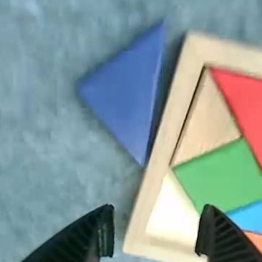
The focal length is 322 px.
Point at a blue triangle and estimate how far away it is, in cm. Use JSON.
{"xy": [124, 103], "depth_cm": 14.2}
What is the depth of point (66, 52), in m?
0.137
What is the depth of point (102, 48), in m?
0.136
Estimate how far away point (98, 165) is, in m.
0.163
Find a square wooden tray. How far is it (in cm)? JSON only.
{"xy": [165, 143], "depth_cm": 14.9}
